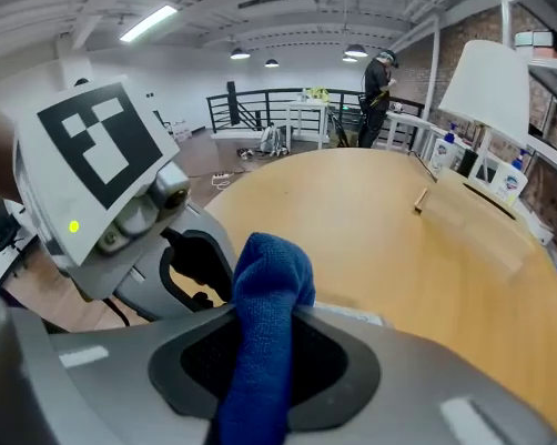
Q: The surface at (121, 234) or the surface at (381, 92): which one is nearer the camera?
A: surface at (121, 234)
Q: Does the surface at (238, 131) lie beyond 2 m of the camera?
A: yes
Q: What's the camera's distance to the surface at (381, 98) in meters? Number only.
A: 1.6
